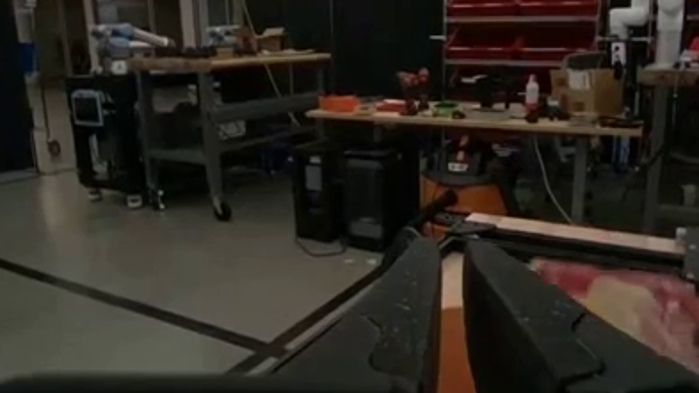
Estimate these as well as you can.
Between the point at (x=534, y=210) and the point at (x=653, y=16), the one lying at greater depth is the point at (x=534, y=210).
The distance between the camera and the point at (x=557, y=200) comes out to 2.9m.
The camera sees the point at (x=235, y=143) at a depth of 3.6m.
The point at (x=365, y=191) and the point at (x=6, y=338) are 1.6m apart.
